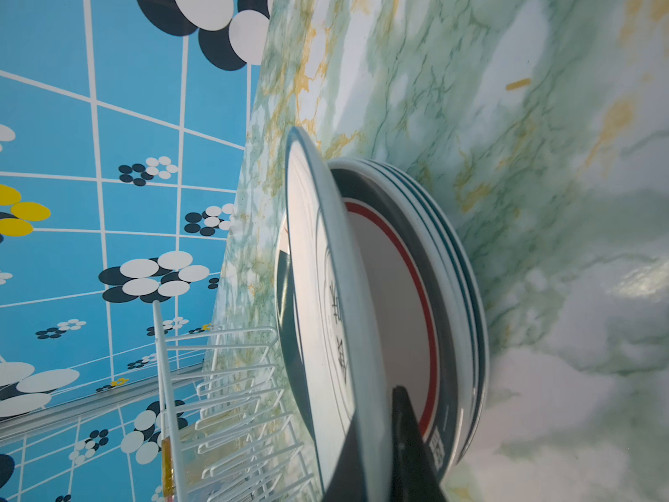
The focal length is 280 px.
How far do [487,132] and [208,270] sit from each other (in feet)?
2.126

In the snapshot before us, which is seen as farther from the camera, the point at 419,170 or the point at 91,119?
the point at 91,119

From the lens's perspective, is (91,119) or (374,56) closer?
(374,56)

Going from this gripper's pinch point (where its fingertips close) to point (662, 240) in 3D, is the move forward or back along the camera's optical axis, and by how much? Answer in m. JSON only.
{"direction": "back", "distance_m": 0.024}

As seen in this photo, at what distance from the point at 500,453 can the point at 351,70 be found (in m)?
0.230

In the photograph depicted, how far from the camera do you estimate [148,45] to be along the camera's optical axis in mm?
337

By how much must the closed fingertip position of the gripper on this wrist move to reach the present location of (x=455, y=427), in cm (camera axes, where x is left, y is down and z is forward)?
(-3.2, 1.4, 0.7)

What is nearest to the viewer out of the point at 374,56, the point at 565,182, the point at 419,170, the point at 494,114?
the point at 565,182

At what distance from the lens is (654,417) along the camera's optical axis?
0.249ft

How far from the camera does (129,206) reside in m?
0.484

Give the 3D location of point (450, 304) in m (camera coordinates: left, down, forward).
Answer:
(-0.043, 0.018, 0.099)

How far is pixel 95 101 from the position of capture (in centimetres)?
36.5

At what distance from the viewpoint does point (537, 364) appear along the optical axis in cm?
10.5

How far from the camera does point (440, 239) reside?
0.357 ft

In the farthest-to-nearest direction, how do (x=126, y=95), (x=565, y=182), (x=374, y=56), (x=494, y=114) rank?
(x=126, y=95)
(x=374, y=56)
(x=494, y=114)
(x=565, y=182)

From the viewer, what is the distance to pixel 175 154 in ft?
1.448

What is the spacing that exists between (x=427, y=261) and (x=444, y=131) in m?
0.069

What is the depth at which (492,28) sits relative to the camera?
4.31 inches

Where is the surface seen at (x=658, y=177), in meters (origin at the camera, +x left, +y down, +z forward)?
(-0.099, -0.021, 0.070)

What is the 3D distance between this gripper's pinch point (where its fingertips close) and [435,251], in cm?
5.5

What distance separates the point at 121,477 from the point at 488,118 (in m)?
1.078

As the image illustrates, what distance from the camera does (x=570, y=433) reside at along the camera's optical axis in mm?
97

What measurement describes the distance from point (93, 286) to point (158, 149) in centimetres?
31.0

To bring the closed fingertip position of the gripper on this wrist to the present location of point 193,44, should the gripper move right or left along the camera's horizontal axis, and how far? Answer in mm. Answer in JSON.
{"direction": "left", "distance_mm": 173}

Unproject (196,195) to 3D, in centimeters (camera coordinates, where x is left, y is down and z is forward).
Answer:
(22.3, -8.7, 50.7)

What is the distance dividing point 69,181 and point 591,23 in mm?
551

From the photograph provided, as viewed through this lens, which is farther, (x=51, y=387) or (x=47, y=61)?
(x=51, y=387)
